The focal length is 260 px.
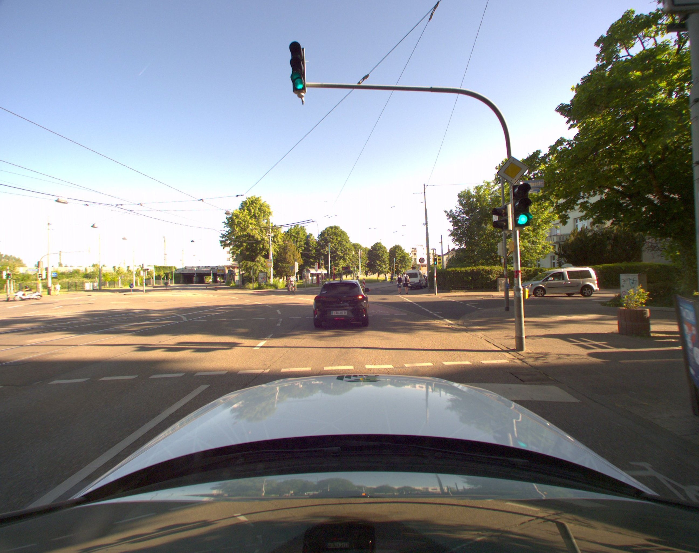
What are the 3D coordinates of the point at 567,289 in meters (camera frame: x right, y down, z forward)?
(13.31, 0.92, 16.32)

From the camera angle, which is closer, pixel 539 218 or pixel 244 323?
pixel 244 323

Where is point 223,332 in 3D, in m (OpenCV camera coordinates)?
(-3.71, 1.61, 7.42)

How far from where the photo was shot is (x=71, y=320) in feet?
35.6

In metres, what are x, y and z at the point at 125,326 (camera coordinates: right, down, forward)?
(-7.73, 1.72, 8.83)

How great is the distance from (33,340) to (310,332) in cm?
731

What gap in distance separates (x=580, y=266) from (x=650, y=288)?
5.80 meters

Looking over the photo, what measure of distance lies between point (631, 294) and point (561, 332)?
24.6 feet

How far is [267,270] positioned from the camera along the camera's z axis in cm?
4438

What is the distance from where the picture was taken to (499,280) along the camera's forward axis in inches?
824

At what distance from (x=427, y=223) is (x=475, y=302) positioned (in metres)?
14.0

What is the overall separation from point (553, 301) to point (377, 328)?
11702 mm

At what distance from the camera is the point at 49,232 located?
35.4 meters

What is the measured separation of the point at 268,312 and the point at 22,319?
10.7 m

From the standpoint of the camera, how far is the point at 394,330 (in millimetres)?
7311

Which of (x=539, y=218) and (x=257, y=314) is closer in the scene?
(x=257, y=314)

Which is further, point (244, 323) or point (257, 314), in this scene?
point (257, 314)

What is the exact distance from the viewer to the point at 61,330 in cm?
851

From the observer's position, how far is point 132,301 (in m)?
19.5

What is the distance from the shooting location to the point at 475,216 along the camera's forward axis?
82.5ft

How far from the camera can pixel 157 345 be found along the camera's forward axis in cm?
601

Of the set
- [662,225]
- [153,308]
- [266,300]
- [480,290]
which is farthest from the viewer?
[480,290]

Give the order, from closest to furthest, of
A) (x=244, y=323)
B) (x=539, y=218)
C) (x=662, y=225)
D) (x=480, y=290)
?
(x=244, y=323) < (x=662, y=225) < (x=480, y=290) < (x=539, y=218)
